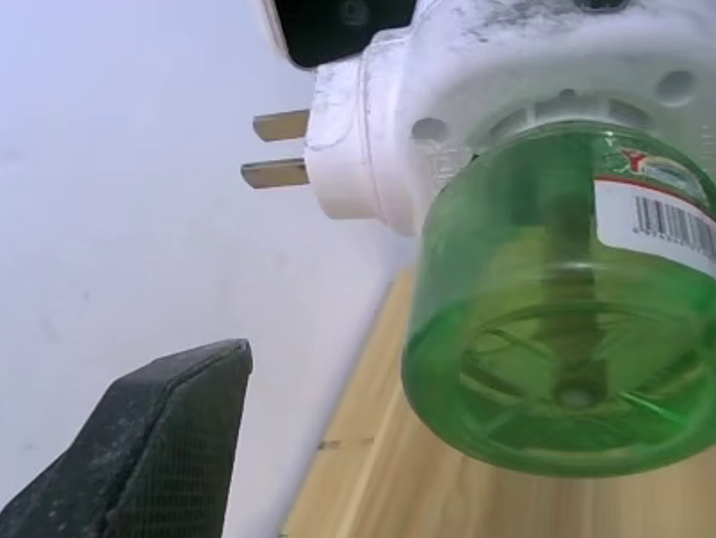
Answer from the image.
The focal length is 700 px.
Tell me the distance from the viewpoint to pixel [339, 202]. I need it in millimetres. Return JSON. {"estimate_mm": 125}
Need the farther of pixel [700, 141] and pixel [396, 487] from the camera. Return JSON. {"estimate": "pixel [396, 487]"}
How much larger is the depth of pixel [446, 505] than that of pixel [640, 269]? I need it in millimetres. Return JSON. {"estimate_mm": 304}
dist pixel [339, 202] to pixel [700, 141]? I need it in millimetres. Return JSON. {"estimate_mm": 60}
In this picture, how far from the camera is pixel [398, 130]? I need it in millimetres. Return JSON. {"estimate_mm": 109}
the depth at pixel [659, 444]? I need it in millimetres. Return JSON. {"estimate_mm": 90}
